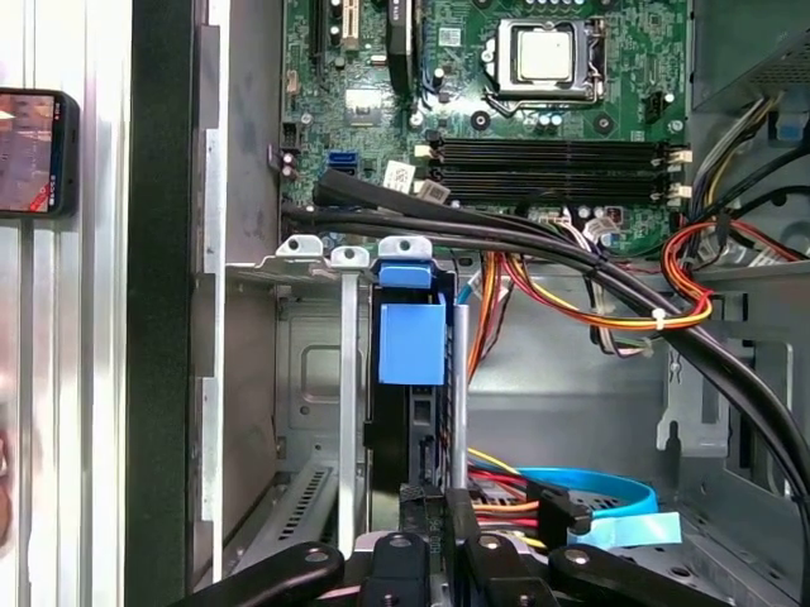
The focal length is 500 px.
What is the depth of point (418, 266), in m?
0.160
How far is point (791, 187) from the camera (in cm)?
30.7
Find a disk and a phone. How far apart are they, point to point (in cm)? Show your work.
Disk: pixel (411, 381), depth ~ 16.1 cm
Phone: pixel (37, 152), depth ~ 30.6 cm
Offset across the image ~ 25.9 cm
Depth offset = 30.6 - 16.1 = 14.5 cm
Total distance = sqrt(offset across the image**2 + depth offset**2) = sqrt(25.9**2 + 14.5**2) = 29.7 cm
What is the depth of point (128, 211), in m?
0.146
